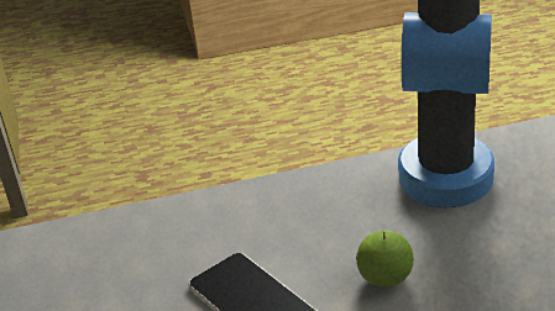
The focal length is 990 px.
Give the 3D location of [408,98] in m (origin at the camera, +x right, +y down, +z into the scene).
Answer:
(0.338, -0.149, 2.538)

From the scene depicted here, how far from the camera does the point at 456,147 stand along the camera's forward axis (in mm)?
1162

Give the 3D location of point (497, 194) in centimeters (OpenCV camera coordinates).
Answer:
(27.1, 4.8, 120.0)

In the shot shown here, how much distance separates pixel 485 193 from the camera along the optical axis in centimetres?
119.3

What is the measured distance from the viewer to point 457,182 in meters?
1.171

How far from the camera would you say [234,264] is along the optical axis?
1.131 m

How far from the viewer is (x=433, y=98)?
1.128m

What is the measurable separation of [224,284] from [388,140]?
1.342 meters

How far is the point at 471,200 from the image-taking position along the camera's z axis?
118.3 cm

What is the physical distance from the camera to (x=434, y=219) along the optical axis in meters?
1.174

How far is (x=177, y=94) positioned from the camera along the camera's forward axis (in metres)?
2.650

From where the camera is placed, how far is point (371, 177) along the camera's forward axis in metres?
1.253

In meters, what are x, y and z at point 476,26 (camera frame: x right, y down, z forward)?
(0.221, -0.144, 1.083)
